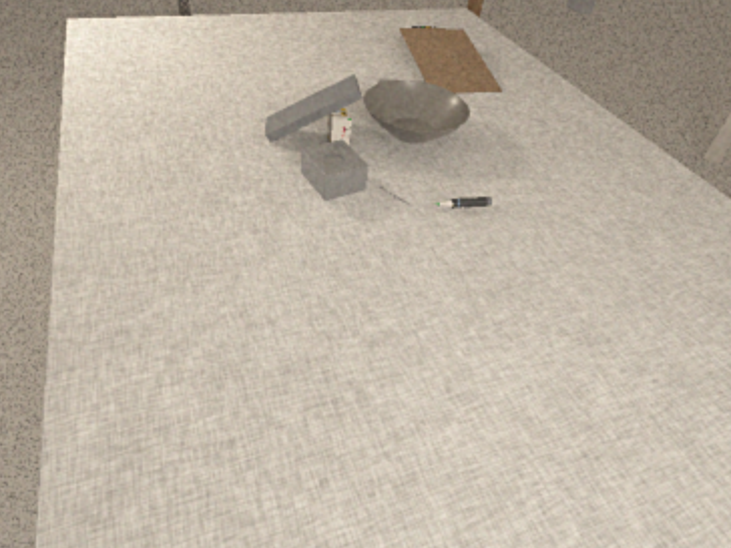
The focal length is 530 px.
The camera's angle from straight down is 45°.
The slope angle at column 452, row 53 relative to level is 10°.
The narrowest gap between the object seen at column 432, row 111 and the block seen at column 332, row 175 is 8 centimetres.
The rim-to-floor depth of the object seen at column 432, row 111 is 5 centimetres.
